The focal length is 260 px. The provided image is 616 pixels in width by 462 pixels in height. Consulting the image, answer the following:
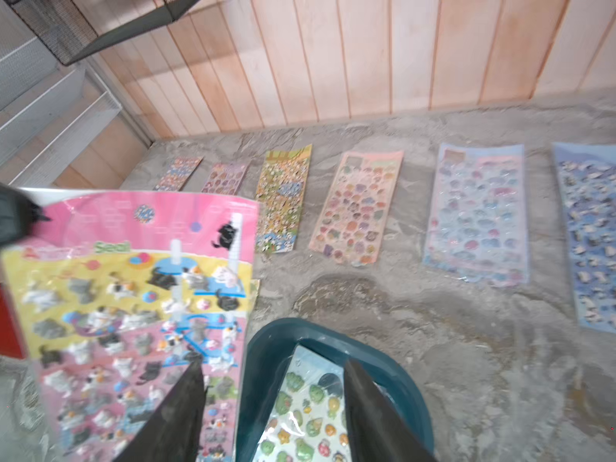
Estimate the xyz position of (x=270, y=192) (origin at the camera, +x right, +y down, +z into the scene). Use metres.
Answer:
(-0.073, -0.067, 0.479)

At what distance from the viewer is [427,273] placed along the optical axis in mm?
327

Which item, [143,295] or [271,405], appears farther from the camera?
[271,405]

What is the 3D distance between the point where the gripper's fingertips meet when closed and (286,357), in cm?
21.9

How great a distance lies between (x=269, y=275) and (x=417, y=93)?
1.317 feet

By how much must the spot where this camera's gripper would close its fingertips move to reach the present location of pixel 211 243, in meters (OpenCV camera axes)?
(-0.033, -0.044, 0.020)

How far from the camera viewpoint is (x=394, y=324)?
1.004ft

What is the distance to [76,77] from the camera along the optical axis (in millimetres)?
537

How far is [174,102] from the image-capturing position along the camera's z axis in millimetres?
650

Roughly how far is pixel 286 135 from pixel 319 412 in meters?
0.478

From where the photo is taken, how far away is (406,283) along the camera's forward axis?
32.7cm

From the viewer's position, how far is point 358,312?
0.323 meters

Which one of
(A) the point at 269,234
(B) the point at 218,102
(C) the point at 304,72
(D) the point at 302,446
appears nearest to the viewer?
(D) the point at 302,446

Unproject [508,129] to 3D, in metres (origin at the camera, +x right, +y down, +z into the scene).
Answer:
(0.283, -0.136, 0.409)

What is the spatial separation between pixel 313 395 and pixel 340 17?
0.519 metres

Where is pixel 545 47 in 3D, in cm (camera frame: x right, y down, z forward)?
(32.5, -23.7, 40.2)

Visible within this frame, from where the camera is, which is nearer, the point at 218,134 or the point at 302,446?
the point at 302,446

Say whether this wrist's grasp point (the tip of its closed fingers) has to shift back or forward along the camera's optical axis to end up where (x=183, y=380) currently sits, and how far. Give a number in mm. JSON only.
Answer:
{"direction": "back", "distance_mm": 22}

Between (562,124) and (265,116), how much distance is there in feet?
1.679

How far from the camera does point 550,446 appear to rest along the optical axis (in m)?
0.232

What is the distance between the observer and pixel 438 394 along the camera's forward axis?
0.867ft

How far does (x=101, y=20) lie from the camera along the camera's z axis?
0.507m

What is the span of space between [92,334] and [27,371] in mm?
536

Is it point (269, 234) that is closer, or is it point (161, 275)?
point (161, 275)

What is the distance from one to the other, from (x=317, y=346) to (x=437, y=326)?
0.129 meters

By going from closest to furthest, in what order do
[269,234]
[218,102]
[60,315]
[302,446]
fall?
[60,315] → [302,446] → [269,234] → [218,102]

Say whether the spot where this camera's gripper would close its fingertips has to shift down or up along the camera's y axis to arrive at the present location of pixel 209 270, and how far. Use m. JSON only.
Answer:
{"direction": "up", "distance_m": 0.032}
